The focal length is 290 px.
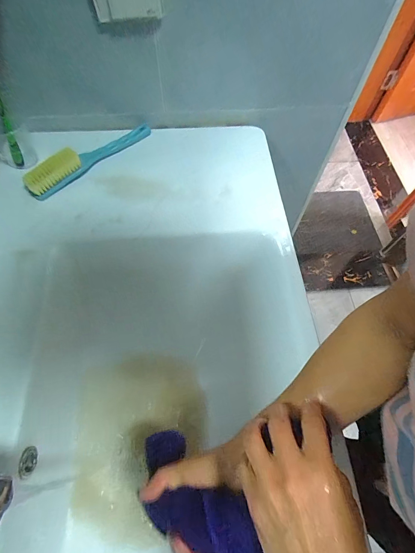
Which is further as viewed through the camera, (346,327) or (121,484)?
(121,484)

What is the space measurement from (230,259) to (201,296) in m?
0.078

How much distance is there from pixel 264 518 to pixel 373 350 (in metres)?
0.164

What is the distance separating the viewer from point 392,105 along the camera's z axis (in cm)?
162.3

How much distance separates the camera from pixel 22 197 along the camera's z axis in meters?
0.463

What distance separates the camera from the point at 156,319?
47.8 centimetres

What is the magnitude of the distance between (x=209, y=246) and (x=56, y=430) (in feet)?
1.159

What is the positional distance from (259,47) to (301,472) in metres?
0.514

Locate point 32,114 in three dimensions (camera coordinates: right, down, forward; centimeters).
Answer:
(-29.1, -27.1, 48.9)

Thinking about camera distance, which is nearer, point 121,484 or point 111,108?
point 121,484

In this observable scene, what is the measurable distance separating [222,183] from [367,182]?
4.567 feet

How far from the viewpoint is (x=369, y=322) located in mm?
281

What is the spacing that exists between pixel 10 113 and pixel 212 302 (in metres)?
0.455

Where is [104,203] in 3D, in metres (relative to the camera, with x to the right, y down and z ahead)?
(-0.163, -0.115, 0.463)

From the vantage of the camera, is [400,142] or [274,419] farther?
[400,142]

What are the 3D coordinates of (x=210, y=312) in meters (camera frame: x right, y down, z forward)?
(0.005, 0.060, 0.485)

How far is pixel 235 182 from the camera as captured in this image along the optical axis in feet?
1.626

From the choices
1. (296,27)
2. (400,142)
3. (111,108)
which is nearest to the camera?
(296,27)

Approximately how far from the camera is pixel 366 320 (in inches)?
11.18

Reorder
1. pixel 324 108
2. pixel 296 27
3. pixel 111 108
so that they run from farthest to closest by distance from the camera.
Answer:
pixel 324 108 > pixel 111 108 > pixel 296 27

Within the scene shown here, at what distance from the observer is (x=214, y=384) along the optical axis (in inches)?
18.39

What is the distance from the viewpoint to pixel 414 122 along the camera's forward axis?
67.37 inches

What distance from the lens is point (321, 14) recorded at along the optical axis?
39.1cm
